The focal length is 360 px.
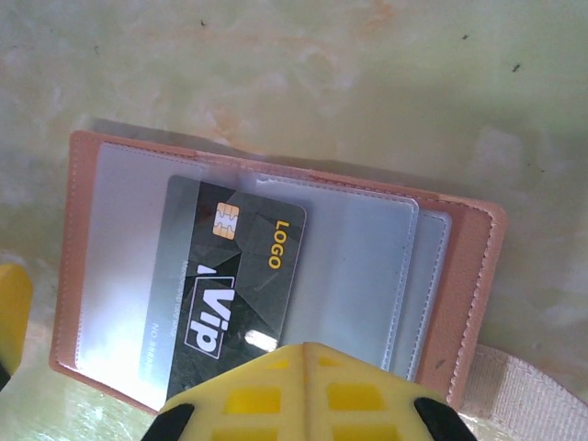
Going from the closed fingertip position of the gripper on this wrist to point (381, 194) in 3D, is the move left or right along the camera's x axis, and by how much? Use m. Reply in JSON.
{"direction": "right", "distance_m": 0.025}

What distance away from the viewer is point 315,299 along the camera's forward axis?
11.6 cm

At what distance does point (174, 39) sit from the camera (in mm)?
138

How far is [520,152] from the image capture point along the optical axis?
0.331 ft

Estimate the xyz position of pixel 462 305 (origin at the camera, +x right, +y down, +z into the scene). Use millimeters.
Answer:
(50, 25, 107)

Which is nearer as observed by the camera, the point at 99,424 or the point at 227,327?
the point at 227,327

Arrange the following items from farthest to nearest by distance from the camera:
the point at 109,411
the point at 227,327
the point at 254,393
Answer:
the point at 109,411, the point at 227,327, the point at 254,393

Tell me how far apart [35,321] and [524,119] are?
216 mm

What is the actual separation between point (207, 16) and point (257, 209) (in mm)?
77

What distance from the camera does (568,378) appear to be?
9.9 cm

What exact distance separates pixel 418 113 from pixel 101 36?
0.440 ft

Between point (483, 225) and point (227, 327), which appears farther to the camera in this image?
point (227, 327)

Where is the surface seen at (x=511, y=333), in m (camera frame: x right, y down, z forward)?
(0.063, 0.033, 0.103)

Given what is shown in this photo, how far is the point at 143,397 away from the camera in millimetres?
142

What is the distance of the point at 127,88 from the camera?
14.6 centimetres

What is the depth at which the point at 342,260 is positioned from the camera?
0.113 m

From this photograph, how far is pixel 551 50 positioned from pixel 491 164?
0.034m

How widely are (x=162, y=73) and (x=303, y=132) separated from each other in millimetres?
65

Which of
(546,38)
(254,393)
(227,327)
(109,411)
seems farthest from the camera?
(109,411)

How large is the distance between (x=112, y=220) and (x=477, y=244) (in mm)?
130

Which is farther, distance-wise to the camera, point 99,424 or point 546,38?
point 99,424

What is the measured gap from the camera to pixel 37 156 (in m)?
0.165

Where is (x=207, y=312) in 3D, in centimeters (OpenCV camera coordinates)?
(-3.2, 3.3, 12.7)

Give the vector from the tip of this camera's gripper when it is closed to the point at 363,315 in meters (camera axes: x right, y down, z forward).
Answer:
(0.019, -0.007, 0.019)

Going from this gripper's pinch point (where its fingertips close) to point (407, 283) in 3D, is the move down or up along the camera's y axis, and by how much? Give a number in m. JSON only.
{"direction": "up", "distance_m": 0.018}

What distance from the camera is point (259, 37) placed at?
0.413 ft

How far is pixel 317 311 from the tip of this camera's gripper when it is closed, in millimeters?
25
